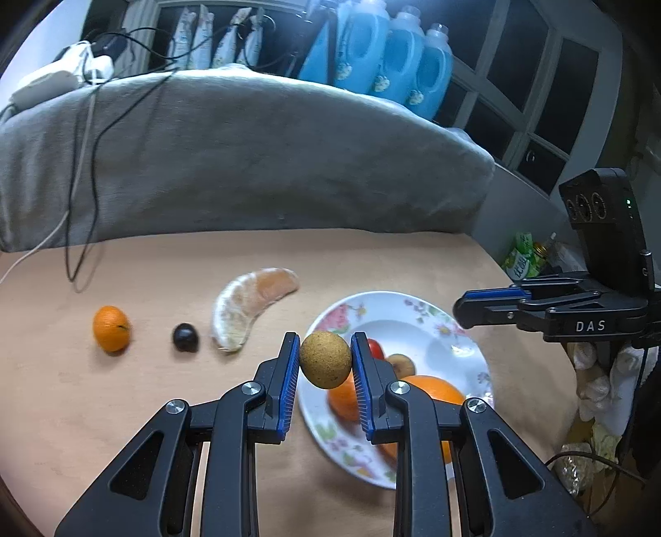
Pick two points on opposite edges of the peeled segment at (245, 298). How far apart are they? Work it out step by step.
True size ≈ 3.8 cm
Edge pixels: (229, 283), (260, 313)
Apparent size = sqrt((260 - 229)^2 + (313 - 283)^2) = 43 px
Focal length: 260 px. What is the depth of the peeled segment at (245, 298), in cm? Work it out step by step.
Depth = focal length * true size / apparent size = 260 * 3.8 / 43 = 23.0 cm
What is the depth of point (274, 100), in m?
0.206
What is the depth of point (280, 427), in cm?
6.7
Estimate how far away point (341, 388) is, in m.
0.159
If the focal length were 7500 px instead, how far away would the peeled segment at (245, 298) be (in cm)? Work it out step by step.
Depth = focal length * true size / apparent size = 7500 * 3.8 / 43 = 662.8 cm
